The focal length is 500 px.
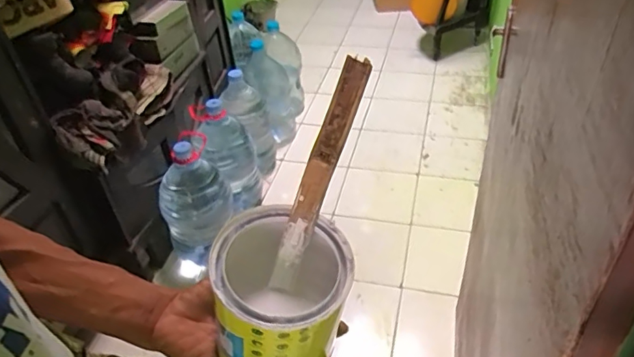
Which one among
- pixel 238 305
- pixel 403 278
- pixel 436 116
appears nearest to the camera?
pixel 238 305

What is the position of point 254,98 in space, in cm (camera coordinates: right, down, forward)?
(-26.6, -33.8, 210.7)

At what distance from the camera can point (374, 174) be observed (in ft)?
7.171

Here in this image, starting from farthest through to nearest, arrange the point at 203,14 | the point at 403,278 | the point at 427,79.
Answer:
1. the point at 427,79
2. the point at 203,14
3. the point at 403,278

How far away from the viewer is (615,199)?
1.133 feet

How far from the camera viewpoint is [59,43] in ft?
4.655

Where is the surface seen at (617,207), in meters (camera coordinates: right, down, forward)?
(0.205, 0.020, 0.338)

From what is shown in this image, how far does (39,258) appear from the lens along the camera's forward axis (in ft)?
1.441

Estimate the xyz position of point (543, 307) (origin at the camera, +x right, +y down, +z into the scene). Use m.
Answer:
(0.228, 0.129, 0.498)

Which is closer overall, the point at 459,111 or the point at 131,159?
the point at 131,159

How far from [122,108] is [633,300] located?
1.461 metres

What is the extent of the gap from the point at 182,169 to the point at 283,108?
2.877 feet

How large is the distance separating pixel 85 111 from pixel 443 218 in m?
1.314

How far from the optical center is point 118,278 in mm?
458

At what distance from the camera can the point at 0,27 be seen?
47.61 inches

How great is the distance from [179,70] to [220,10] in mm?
713

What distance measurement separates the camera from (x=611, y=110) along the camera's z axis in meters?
0.369

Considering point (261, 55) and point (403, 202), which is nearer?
point (403, 202)

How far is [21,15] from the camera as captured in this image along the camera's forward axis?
4.304 feet

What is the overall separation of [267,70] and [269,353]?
2.127m

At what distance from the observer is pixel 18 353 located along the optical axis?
11.49 inches

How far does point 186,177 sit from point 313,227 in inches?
55.11

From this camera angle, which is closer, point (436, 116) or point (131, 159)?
point (131, 159)
